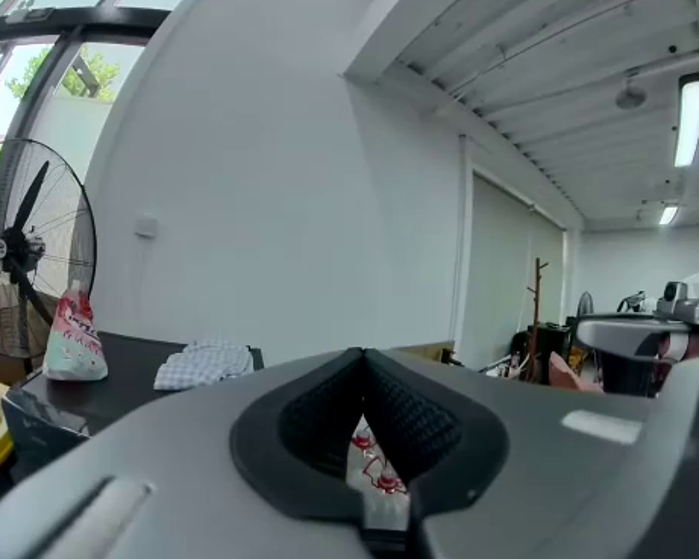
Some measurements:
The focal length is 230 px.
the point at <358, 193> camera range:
116.9 cm.
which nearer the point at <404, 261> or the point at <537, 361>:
The point at <404, 261>.
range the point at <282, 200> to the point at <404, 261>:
78.1 cm.
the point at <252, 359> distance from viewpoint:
64.4 cm.
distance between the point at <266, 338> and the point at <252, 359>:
42.5 cm.
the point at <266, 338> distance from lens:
105.4 cm.
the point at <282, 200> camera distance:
100.8 cm.
